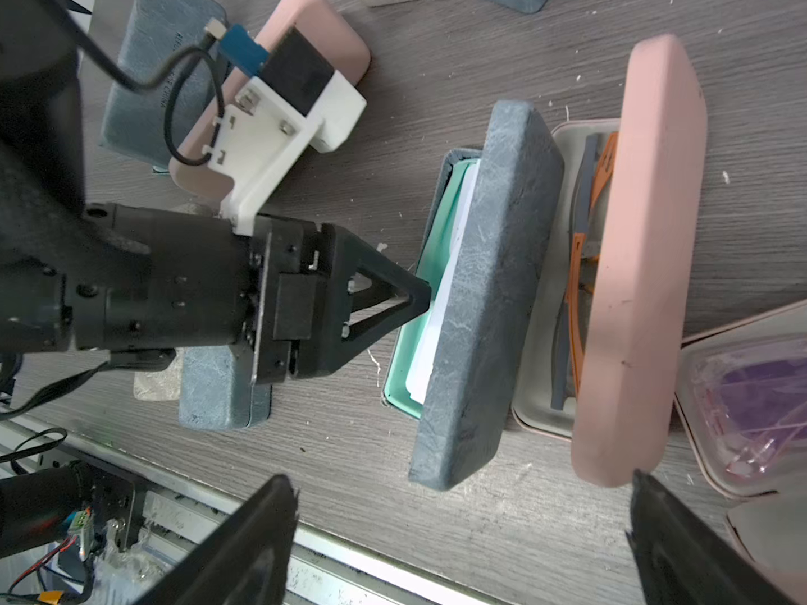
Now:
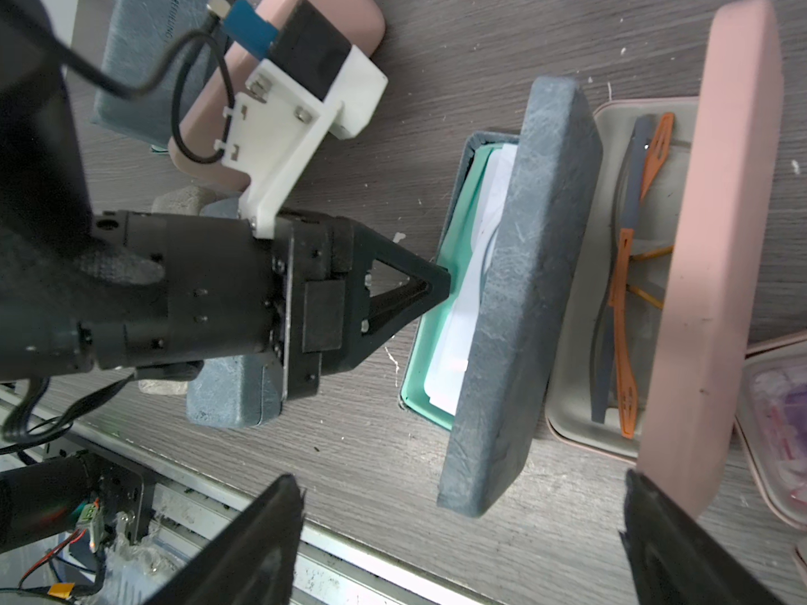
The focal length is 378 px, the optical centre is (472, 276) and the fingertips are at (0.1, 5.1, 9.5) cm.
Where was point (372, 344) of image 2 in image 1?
[354, 348]
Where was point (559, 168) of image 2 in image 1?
[516, 177]
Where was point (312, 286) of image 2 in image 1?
[285, 278]
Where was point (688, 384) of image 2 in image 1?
[612, 358]
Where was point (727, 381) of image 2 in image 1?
[657, 360]
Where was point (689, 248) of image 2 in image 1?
[612, 242]
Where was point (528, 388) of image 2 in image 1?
[494, 377]
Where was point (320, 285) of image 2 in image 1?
[294, 278]
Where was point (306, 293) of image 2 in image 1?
[279, 284]
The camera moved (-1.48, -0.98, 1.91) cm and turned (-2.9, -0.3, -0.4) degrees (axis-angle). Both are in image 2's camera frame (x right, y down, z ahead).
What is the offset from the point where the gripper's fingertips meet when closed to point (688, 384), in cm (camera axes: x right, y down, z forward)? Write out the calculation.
Match in image 1: (612, 358)
Lens distortion: small
Without the rotation = (612, 358) rotated by (2.9, 0.3, 0.4) degrees = (612, 339)
Disparity in x = 612 - 688 = -76 px
Pixels from centre = 612 - 472 = 140 px
Depth = (focal length * move right - pixels from centre * move ahead) / disparity = (378 * (-1.48) - 140 * 1.91) / (-76) = (-559.44 - 267.4) / (-76) = -826.84 / (-76) = 10.9 cm
Right of the camera ~ 6.3 cm
Down from the camera ~ 2.9 cm
Offset = (right, down, depth) - fingertips = (6.3, 2.9, 10.9) - (0.1, 5.1, 9.5) = (6.2, -2.2, 1.4) cm
Between the fingers? no
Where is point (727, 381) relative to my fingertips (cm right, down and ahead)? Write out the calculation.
Match in image 1: (657, 360)
Lens distortion: small
Without the rotation = (657, 360) rotated by (2.9, 0.3, 0.4) degrees = (657, 342)
Disparity in x = 657 - 727 = -70 px
Pixels from centre = 657 - 472 = 185 px
Depth = (focal length * move right - pixels from centre * move ahead) / disparity = (378 * (-1.48) - 185 * 1.91) / (-70) = (-559.44 - 353.35) / (-70) = -912.79 / (-70) = 13.0 cm
Right of the camera ~ 8.8 cm
Down from the camera ~ 3.4 cm
Offset = (right, down, depth) - fingertips = (8.8, 3.4, 13.0) - (0.1, 5.1, 9.5) = (8.7, -1.7, 3.5) cm
Between the fingers? no
